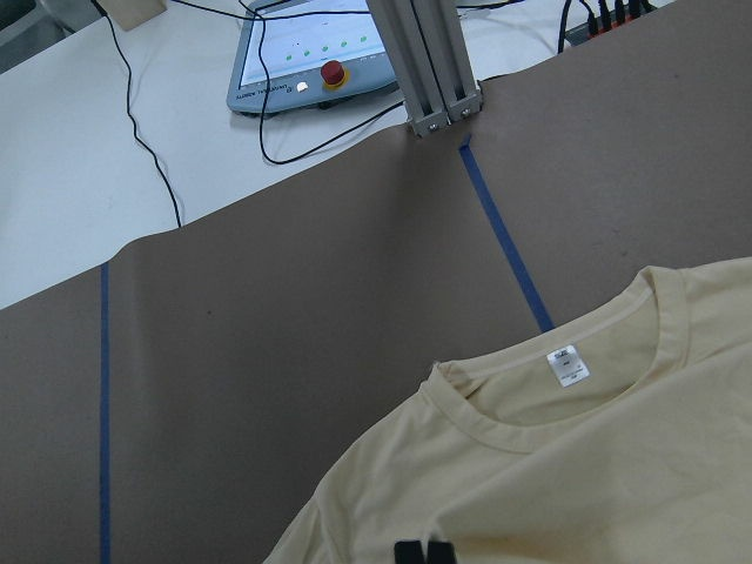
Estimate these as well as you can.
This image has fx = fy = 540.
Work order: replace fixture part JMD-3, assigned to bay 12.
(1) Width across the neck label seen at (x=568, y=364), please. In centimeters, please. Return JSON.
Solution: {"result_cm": 2.1}
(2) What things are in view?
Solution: A shirt, a control tablet with a red button, a metal post, cables, plugs, blue lines and dark gripper tips
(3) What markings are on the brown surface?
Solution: Straight blue lines
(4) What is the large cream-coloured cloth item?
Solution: It is a shirt with a round neckline.
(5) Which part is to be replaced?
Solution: The part to be replaced is JMD-3.
